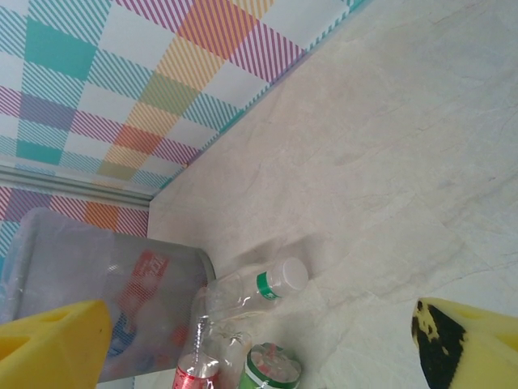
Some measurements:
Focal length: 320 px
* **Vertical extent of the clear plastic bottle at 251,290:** 5.1 cm
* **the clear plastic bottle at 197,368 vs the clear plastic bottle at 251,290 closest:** The clear plastic bottle at 251,290
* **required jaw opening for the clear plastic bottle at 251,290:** 6.2 cm
